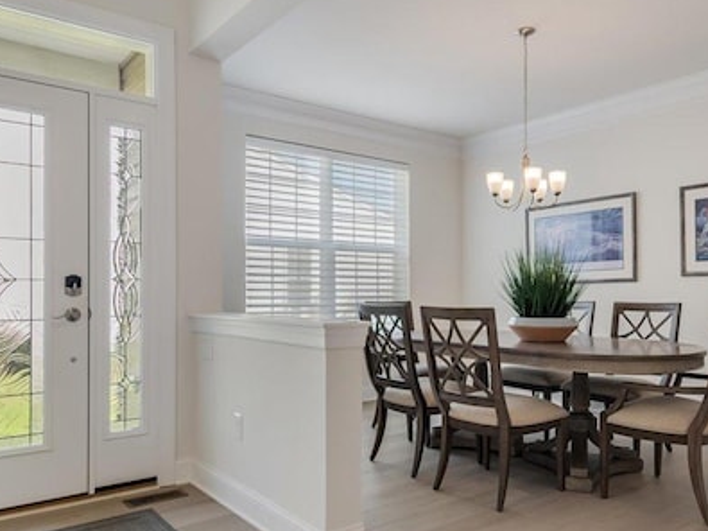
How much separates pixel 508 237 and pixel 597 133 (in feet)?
4.27

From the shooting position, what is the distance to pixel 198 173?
3279 millimetres

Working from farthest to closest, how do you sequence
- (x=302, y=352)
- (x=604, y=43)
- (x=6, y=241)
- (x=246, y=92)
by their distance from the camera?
1. (x=246, y=92)
2. (x=604, y=43)
3. (x=6, y=241)
4. (x=302, y=352)

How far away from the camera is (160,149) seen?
10.4 feet

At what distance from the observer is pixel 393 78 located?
14.7 feet

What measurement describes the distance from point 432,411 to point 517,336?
72cm

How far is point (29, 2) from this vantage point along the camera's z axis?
113 inches

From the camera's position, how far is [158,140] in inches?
125

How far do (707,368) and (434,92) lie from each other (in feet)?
9.86

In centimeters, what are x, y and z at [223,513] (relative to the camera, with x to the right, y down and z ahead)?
(-61, 117, 266)

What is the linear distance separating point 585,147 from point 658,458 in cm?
291

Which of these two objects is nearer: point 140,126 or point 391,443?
point 140,126

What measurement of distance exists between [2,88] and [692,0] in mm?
3600

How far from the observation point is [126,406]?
304 cm

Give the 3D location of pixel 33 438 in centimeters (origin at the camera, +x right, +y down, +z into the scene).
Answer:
(-153, 83, 280)

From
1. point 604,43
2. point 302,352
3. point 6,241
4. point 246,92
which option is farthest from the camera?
point 246,92

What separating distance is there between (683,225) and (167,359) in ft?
12.6

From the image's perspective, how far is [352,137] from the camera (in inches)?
217

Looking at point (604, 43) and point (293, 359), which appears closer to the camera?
point (293, 359)

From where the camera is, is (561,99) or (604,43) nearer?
(604,43)

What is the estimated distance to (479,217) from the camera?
19.9ft

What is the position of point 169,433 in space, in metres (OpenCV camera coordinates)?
(-0.99, 0.91, 3.11)

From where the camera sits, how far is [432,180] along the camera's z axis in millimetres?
6055
